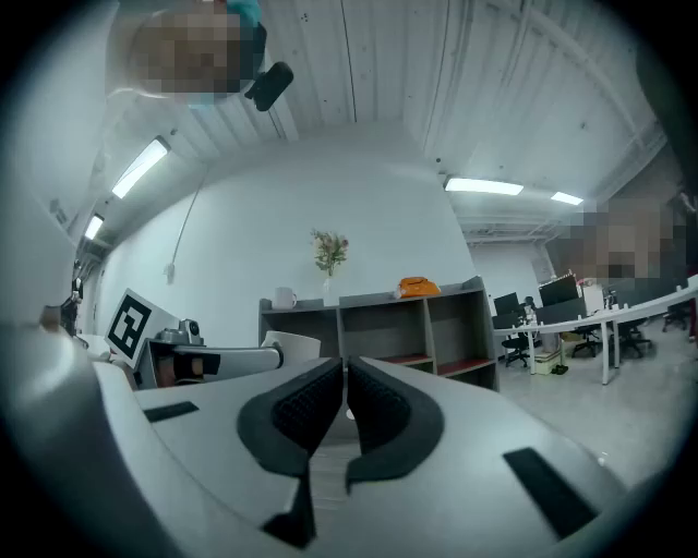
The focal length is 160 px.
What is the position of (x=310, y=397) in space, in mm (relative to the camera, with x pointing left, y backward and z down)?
(19, -67, 58)

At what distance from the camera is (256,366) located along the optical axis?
140 millimetres

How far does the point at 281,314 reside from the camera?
600mm

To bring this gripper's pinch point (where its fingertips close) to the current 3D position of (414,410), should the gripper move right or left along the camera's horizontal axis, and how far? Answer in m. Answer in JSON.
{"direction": "right", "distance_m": 0.029}

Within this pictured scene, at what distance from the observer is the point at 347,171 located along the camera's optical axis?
3.224 ft

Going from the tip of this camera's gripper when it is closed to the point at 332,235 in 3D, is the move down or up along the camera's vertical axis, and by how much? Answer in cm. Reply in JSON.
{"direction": "up", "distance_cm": 20.7}

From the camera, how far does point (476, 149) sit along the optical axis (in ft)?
4.714

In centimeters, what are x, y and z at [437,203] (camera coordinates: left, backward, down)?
(-51.8, -85.4, -43.0)

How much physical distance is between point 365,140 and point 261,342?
5.037 ft

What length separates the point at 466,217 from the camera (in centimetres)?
267.9

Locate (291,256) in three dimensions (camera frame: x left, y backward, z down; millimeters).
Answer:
(296, -815, -102)

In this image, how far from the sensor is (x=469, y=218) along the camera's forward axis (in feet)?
8.788

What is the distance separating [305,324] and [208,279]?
70.6 cm

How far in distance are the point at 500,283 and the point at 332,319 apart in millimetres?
4319

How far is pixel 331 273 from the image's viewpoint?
26.14 inches

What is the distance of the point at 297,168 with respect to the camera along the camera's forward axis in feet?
3.422

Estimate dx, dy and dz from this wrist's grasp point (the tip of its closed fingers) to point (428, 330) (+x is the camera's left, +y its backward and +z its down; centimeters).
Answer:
(-28.0, -42.0, 13.6)

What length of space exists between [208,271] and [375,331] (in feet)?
3.367

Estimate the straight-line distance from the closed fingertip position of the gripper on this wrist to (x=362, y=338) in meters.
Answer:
0.589

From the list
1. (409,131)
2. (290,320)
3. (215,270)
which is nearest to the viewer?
(290,320)

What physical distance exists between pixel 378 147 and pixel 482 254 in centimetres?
382.0

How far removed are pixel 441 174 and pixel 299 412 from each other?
2611 mm

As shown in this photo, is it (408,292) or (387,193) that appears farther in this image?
(387,193)

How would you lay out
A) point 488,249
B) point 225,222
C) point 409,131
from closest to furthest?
point 225,222 < point 409,131 < point 488,249

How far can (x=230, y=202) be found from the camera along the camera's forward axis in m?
1.005

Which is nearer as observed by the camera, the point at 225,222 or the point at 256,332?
the point at 256,332

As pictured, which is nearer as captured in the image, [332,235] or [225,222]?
[332,235]
